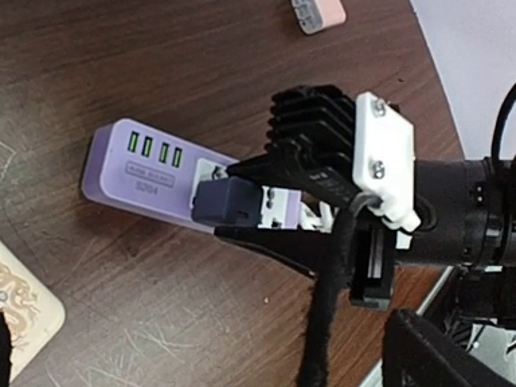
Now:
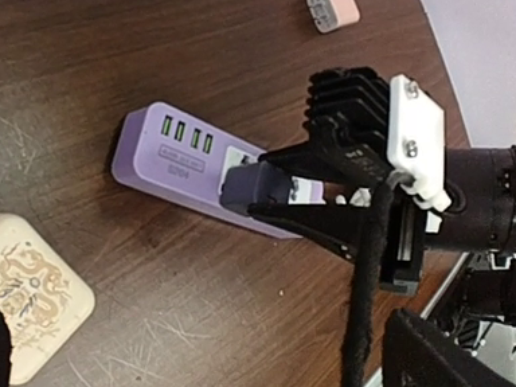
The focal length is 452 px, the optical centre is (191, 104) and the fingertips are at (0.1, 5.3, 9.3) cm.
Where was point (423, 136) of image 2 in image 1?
[391, 155]
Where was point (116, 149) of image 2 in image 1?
[86, 164]
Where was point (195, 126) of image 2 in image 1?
[163, 141]
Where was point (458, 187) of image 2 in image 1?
[429, 203]
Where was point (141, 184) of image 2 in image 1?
[109, 201]
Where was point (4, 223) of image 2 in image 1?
out of view
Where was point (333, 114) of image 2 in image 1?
[296, 136]
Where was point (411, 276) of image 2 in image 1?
[382, 293]
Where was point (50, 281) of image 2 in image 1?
[18, 295]
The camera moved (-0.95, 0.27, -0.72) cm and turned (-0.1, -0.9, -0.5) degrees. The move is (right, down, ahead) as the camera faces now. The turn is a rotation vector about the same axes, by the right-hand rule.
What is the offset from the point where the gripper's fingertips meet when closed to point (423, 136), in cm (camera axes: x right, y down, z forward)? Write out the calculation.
Same point in image 1: (391, 155)
Lens distortion: too large to triangulate
Depth: about 15.7 cm
Right of the camera: about 8.9 cm
Down from the camera: about 1.2 cm
From the fingertips = (right, down, depth) - fingertips = (8.9, 1.2, 15.7) - (0.1, 5.3, 9.3) = (8.8, -4.1, 6.4) cm
Between the fingers? no
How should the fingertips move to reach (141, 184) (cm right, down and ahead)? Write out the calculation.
Same point in image 1: (109, 201)
Lens distortion: too large to triangulate
Depth: about 26.9 cm
Right of the camera = (x - centre x) * depth / focal length = (141 - 191) * 26.9 / 452 = -3.0 cm
Down from the camera = (y - centre y) * depth / focal length = (184 - 104) * 26.9 / 452 = 4.8 cm
From the fingertips = (right, down, depth) - fingertips = (-3.0, 4.8, 26.9) - (0.1, 5.3, 9.3) = (-3.1, -0.5, 17.6) cm
Between the fingers? no
